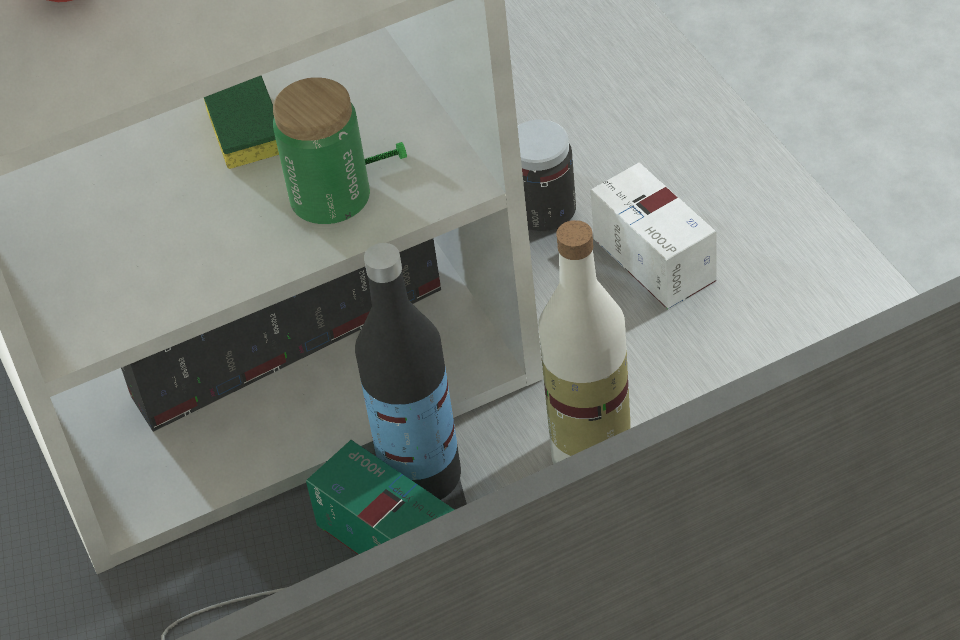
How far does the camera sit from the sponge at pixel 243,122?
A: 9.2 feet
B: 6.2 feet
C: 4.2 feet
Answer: B: 6.2 feet
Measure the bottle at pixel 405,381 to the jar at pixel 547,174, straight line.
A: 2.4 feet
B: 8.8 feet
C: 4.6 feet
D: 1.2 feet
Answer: D: 1.2 feet
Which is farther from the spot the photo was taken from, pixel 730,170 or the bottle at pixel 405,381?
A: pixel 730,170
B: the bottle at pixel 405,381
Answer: A: pixel 730,170
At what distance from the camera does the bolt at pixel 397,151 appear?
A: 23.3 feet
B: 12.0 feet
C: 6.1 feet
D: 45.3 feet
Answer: C: 6.1 feet
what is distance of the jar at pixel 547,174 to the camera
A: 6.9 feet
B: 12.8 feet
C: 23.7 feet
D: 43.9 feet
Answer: A: 6.9 feet
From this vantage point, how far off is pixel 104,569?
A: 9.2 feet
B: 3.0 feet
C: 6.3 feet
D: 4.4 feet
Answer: C: 6.3 feet
